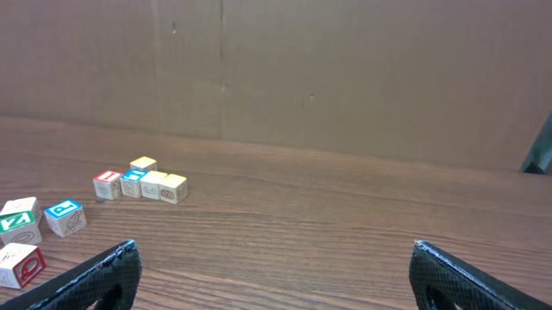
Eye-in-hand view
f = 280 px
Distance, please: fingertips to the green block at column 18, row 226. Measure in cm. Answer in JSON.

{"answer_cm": 36.0}

